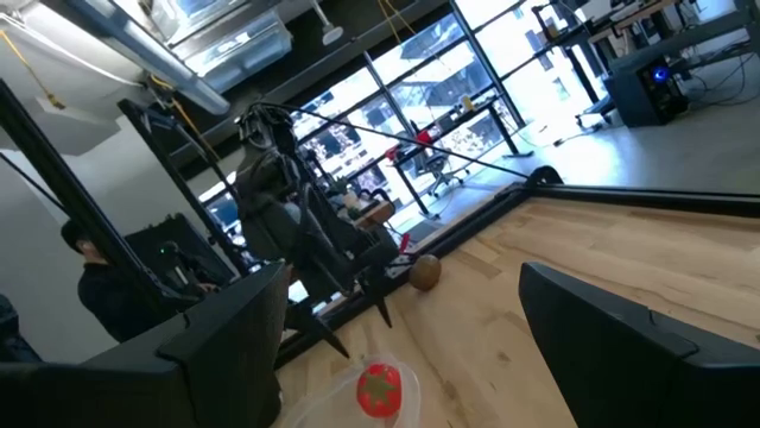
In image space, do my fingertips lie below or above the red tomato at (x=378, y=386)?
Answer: above
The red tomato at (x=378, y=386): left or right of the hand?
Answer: left
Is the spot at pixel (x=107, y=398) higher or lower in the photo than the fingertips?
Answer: lower
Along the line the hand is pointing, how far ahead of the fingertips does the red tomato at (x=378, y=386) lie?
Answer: 22.1 centimeters
